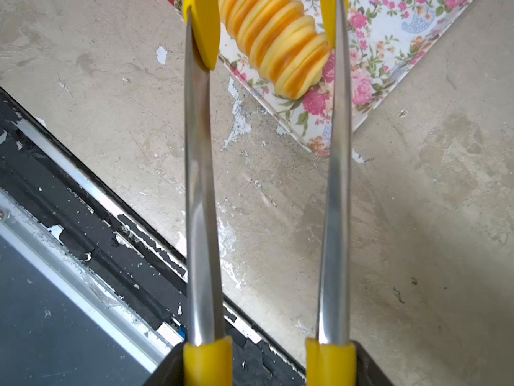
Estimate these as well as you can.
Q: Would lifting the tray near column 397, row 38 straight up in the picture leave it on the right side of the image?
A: yes
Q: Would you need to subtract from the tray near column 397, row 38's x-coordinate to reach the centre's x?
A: yes
